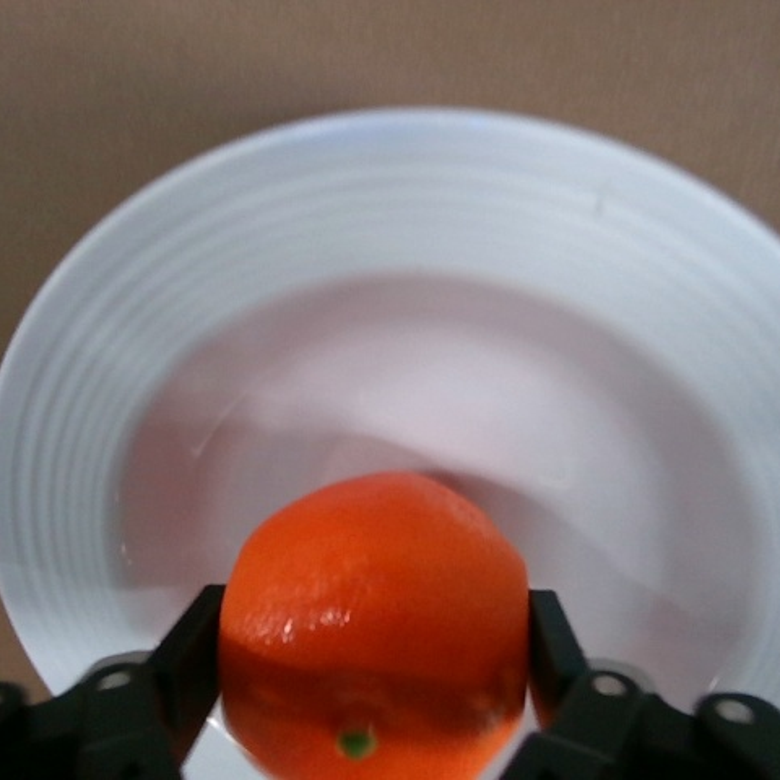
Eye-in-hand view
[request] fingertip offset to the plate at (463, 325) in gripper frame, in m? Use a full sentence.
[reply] The end effector reaches the plate with its fingertips after moving 0.020 meters to the right, 0.080 meters up and 0.013 meters back.
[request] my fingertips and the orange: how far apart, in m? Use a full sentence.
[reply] The orange is located 0.049 meters from the end effector's fingertips.
